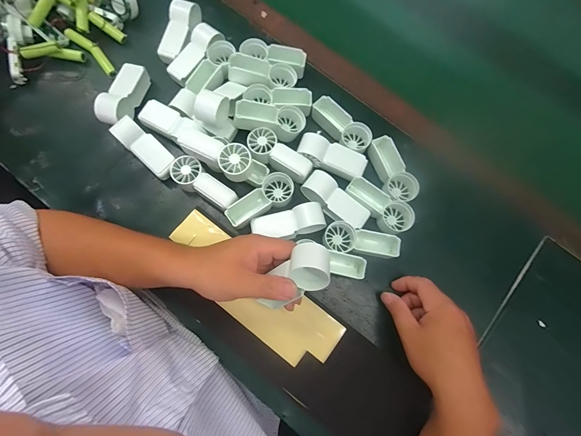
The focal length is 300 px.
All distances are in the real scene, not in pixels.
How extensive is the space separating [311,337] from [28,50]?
0.547m

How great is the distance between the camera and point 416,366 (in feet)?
1.043

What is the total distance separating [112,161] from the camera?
1.385 ft

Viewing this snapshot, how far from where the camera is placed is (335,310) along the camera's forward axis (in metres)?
0.387

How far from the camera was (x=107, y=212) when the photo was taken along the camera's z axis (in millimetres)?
404

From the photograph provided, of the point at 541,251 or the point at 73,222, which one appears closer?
the point at 73,222

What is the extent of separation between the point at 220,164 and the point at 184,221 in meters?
0.097

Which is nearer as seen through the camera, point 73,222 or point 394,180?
point 73,222

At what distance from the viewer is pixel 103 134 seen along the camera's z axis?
0.424 metres

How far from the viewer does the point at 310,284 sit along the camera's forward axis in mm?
306

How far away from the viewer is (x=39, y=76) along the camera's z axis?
0.446 meters

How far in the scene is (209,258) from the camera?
29.7cm

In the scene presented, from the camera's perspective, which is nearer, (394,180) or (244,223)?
(244,223)

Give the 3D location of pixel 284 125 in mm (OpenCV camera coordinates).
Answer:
(-9, -131, 428)

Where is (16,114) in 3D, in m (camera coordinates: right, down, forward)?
(-0.390, -0.148, 0.431)

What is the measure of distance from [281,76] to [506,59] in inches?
16.83

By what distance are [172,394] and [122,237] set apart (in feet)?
0.567

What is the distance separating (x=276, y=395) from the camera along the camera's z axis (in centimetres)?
35.9

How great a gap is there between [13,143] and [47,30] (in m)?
0.173

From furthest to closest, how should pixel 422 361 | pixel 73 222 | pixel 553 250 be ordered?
pixel 553 250 → pixel 73 222 → pixel 422 361

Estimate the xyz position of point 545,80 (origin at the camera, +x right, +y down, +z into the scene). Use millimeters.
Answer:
(457, -245, 541)

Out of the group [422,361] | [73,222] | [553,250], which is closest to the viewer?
[422,361]

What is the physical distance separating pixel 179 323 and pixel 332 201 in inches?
9.67
